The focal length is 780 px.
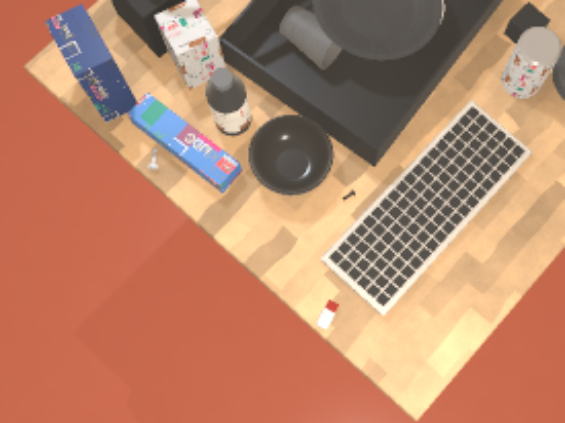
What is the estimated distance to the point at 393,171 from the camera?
1.23 metres

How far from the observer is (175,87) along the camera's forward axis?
128.5cm

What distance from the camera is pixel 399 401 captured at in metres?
1.13

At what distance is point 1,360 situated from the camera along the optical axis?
81.56 inches

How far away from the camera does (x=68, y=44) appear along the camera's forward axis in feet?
3.71

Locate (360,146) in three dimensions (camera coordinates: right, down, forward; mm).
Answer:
(121, -99, 1197)

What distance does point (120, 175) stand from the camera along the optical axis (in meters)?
2.20

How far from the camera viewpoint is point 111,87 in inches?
46.78

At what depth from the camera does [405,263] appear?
1.17m

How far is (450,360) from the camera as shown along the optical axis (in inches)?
44.92

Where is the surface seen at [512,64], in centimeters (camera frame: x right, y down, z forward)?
(35.7, -22.8, 119.1)

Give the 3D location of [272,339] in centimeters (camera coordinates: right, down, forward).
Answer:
(-2.5, 33.7, 205.0)
